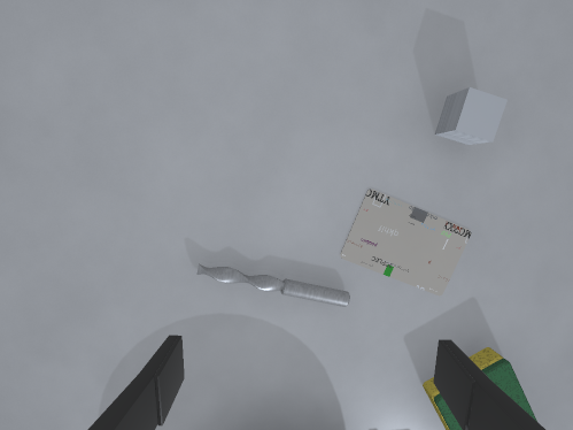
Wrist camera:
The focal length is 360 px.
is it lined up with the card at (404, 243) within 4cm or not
No.

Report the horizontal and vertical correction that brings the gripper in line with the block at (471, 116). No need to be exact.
Right by 10cm and up by 11cm.

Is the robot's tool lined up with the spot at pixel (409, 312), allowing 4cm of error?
No.

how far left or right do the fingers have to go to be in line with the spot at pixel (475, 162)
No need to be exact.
Right by 12cm.

